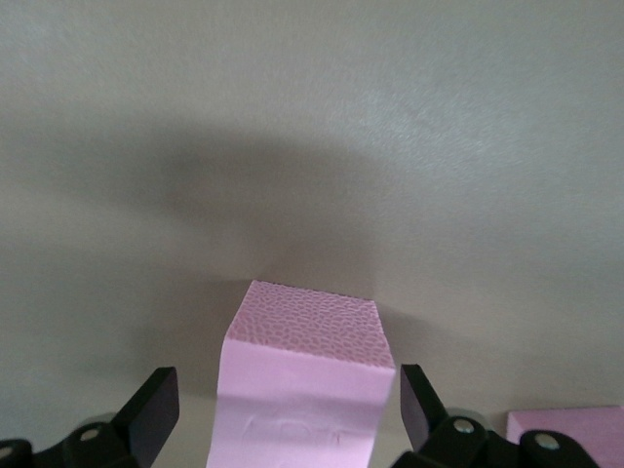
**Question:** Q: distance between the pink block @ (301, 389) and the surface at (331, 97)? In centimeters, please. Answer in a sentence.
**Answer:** A string stretched from the pink block @ (301, 389) to the surface at (331, 97) would measure 11.5 cm.

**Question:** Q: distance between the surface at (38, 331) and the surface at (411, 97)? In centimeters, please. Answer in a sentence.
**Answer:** A string stretched from the surface at (38, 331) to the surface at (411, 97) would measure 20.7 cm.

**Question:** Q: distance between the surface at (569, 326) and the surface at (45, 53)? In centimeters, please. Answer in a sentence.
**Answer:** A string stretched from the surface at (569, 326) to the surface at (45, 53) would measure 26.6 cm.

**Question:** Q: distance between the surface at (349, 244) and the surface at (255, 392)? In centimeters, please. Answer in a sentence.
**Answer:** A string stretched from the surface at (349, 244) to the surface at (255, 392) would measure 7.7 cm.

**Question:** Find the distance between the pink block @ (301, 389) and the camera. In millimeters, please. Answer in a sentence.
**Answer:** The pink block @ (301, 389) has a depth from the camera of 125 mm.

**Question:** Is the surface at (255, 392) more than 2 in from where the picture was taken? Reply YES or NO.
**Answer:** YES

